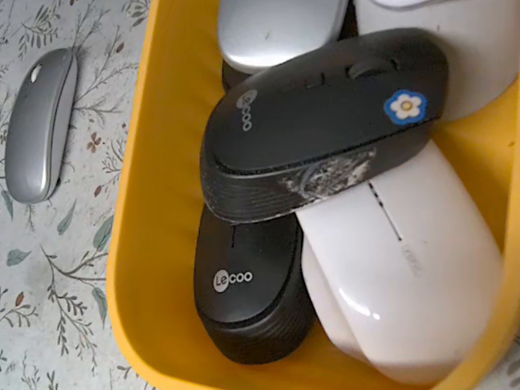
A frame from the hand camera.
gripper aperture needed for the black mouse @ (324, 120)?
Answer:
Around 49 millimetres
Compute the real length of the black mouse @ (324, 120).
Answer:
Around 91 millimetres
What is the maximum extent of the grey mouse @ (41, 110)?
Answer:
Around 106 millimetres
